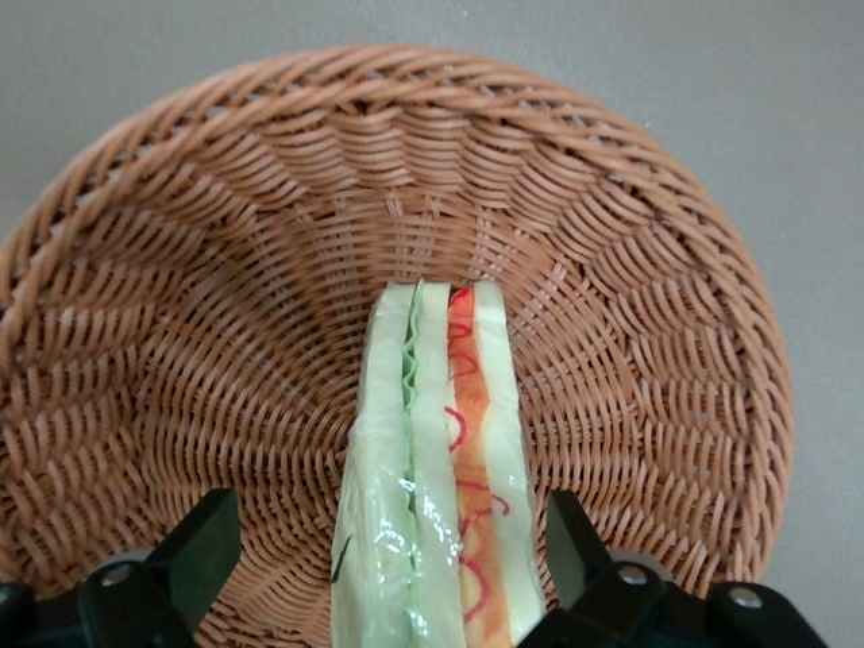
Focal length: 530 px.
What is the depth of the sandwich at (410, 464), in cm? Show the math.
Actual span ≈ 5.5 cm
Edge pixels: (346, 464), (525, 464)
Span in the image = 525 − 346 = 179 px
Depth = focal length × actual span ÷ span in the image = 530 × 5.5 ÷ 179 = 16.3 cm
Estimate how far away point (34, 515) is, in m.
0.19
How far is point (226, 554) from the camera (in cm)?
14.1
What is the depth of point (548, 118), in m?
0.16
